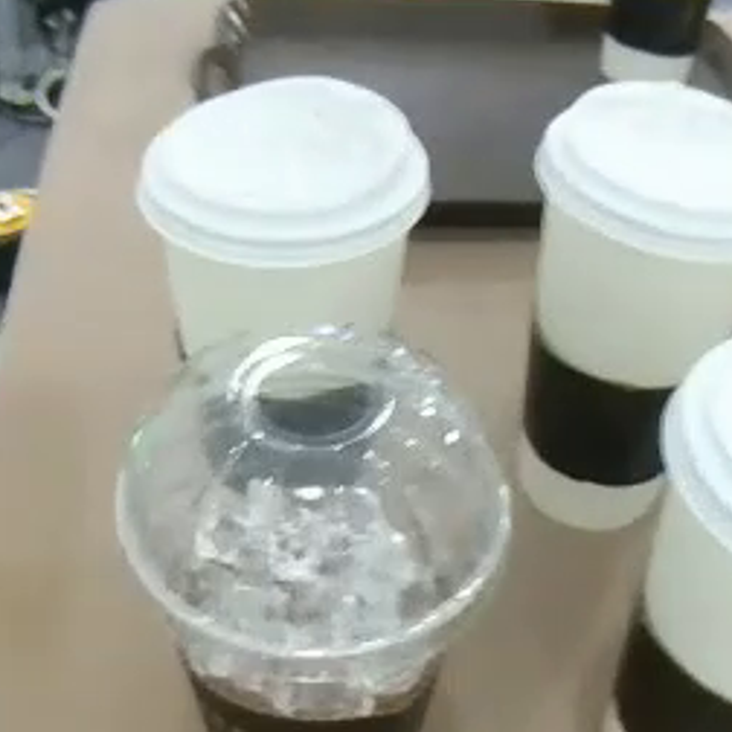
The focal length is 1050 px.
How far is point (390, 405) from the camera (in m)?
0.221
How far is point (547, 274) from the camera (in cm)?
36.2
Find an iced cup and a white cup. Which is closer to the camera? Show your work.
Iced cup: pixel (315, 506), depth ≈ 21.0 cm
White cup: pixel (283, 193), depth ≈ 29.1 cm
Comparison: 21.0 < 29.1
Closer: iced cup
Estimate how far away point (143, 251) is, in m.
0.534
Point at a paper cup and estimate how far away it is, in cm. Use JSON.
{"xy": [669, 184], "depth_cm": 31.4}
